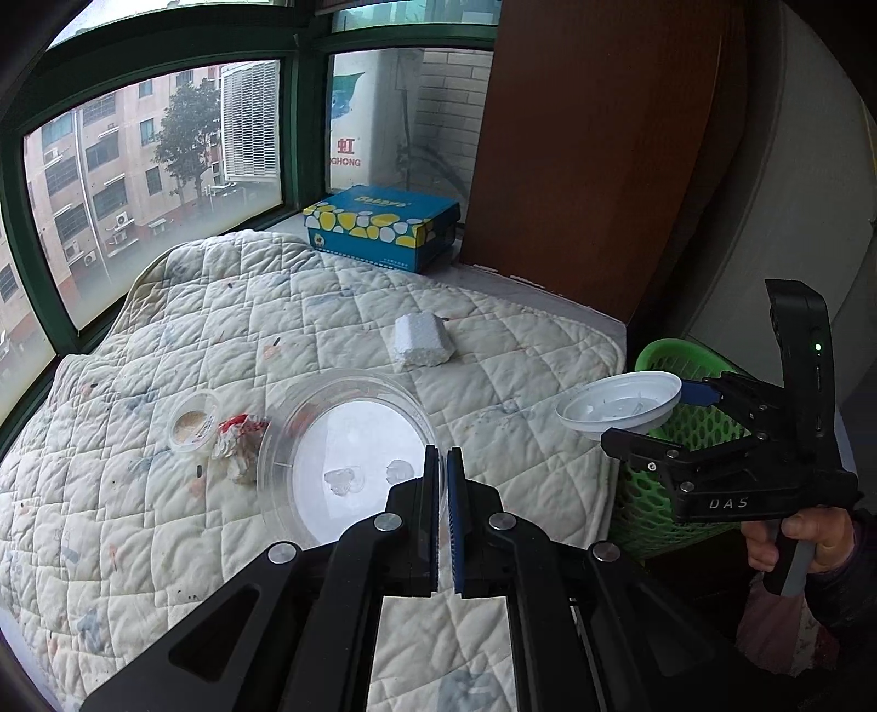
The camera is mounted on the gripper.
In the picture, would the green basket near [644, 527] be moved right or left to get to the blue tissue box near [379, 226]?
left
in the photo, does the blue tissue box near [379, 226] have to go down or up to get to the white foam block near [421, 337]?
down
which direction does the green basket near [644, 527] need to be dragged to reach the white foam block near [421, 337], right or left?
left
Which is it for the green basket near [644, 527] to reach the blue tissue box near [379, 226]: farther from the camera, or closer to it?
farther
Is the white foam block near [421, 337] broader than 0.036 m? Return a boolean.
True
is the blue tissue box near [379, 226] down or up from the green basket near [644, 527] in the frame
up
